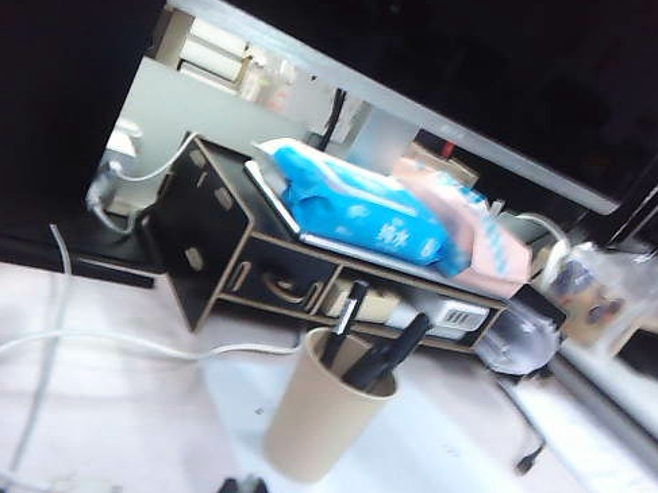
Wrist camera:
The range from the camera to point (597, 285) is 92.3 cm.
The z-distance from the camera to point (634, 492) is 71.2 cm.
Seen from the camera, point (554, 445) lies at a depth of 71.6 cm.
